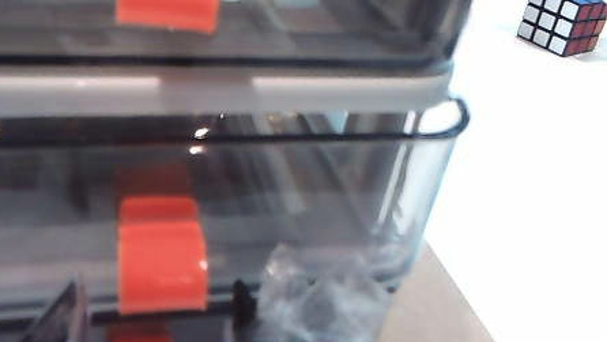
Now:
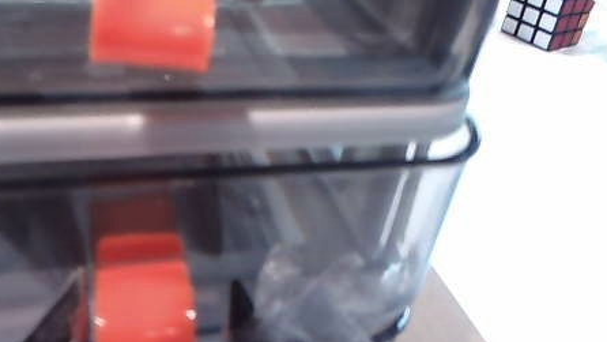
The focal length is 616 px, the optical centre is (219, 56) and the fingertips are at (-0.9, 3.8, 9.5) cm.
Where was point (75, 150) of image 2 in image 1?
[99, 106]
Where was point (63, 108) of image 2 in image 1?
[89, 69]
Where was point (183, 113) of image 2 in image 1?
[194, 76]
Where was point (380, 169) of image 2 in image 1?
[376, 142]
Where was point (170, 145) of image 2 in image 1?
[182, 104]
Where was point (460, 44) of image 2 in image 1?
[445, 26]
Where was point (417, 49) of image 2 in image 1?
[406, 29]
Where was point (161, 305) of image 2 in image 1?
[177, 256]
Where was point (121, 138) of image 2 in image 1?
[139, 96]
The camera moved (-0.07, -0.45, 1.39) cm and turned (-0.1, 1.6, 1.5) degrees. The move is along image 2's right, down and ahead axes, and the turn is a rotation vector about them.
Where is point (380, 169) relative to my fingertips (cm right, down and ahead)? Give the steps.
Same point in image 1: (376, 142)
Lens distortion: small
Without the rotation = (376, 142) rotated by (0.1, -1.6, -1.5) degrees = (360, 136)
Disparity in y = 136 - 169 = -33 px
Pixels from centre = 136 - 56 = 80 px
Depth = (focal length * move down - pixels from centre * move ahead) / disparity = (616 * (-0.45) - 80 * 1.39) / (-33) = (-277.2 - 111.2) / (-33) = -388.4 / (-33) = 11.8 cm
Right of the camera = (x - centre x) * depth / focal length = (380 - 219) * 11.8 / 616 = 3.1 cm
Down from the camera = (y - centre y) * depth / focal length = (169 - 56) * 11.8 / 616 = 2.2 cm
From the fingertips = (right, down, depth) - fingertips = (3.1, 2.2, 11.8) - (-0.9, 3.8, 9.5) = (4.0, -1.6, 2.3) cm
Between the fingers? no
